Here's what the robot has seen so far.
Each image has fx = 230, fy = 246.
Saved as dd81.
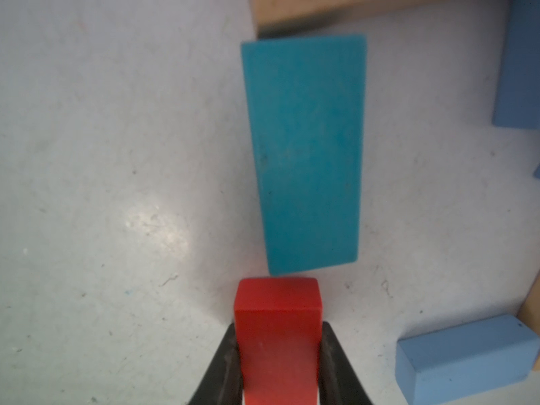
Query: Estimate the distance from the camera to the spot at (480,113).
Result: Looks like 7.9 cm.
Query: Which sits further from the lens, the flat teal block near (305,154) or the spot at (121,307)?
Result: It would be the spot at (121,307).
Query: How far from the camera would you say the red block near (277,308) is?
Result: It's 7.9 cm away.
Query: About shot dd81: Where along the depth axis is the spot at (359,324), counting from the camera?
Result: Somewhere near 11.2 cm.
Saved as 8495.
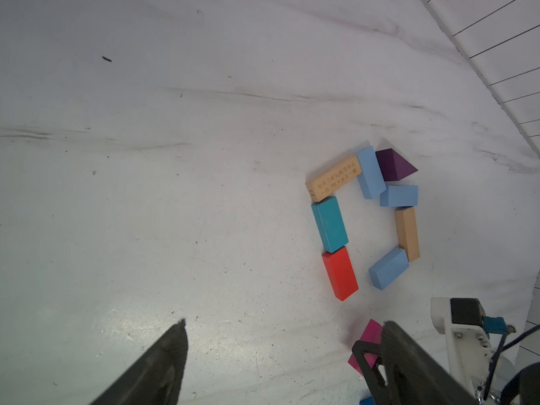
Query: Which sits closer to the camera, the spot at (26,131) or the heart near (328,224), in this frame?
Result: Closer: the spot at (26,131)
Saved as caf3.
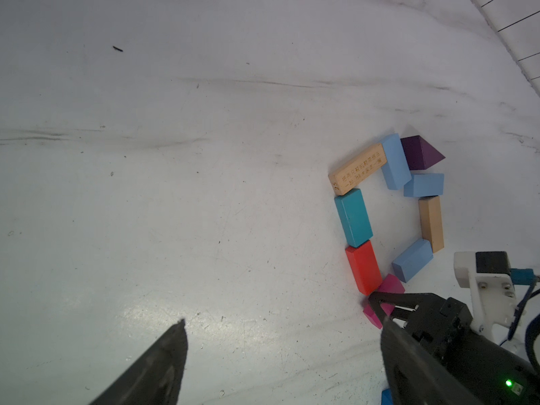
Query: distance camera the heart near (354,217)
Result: I'd estimate 26.4 cm.
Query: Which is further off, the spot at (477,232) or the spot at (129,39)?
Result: The spot at (477,232) sits farther back.
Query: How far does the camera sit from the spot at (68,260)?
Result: It's about 18.5 cm away.
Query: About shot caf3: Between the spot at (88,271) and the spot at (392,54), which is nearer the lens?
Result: The spot at (88,271), it seems.
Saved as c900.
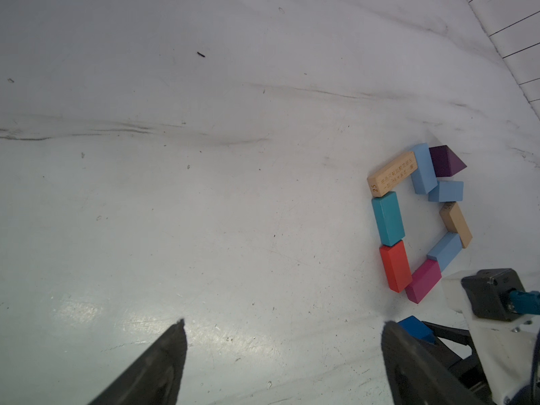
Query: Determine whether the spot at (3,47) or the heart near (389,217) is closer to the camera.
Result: Going with the spot at (3,47).
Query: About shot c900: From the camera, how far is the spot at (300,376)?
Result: 26.3 cm from the camera.
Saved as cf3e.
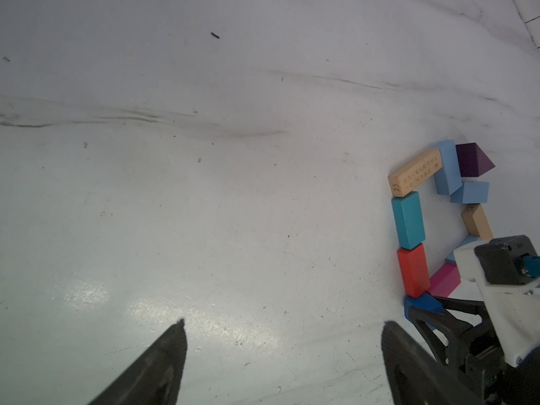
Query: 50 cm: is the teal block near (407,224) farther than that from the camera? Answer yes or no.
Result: no
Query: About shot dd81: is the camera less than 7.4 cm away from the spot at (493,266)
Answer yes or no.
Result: no
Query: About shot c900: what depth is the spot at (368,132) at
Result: The spot at (368,132) sits about 28.2 cm away.
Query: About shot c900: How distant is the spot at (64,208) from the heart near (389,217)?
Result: Best guess: 32.0 cm.
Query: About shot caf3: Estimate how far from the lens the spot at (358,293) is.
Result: It's 30.0 cm away.
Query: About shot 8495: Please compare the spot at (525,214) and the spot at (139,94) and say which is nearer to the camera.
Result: I'd say the spot at (139,94).
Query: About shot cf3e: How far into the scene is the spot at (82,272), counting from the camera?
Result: Roughly 16.2 cm.
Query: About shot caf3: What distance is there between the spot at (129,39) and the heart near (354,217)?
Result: Around 26.6 cm.
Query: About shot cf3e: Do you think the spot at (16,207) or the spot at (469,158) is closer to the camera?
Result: It's the spot at (16,207).
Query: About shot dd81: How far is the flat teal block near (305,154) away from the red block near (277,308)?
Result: Straight line: 5.0 cm.
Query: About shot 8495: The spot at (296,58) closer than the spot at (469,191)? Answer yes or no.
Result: yes
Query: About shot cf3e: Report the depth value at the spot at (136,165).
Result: Around 16.7 cm.
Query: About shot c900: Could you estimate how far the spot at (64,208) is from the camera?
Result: Its depth is about 16.7 cm.
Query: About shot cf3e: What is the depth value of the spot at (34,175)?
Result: 14.6 cm or so.
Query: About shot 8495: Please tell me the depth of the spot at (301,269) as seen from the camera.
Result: About 33.2 cm.
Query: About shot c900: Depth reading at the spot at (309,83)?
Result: About 24.3 cm from the camera.
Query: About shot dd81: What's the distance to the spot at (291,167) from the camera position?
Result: Close to 6.7 cm.
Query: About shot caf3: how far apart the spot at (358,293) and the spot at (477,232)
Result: It comes to 25.9 cm.
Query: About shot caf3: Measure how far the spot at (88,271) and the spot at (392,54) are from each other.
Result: Around 39.3 cm, point to point.
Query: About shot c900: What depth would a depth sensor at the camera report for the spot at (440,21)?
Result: Its depth is about 32.4 cm.
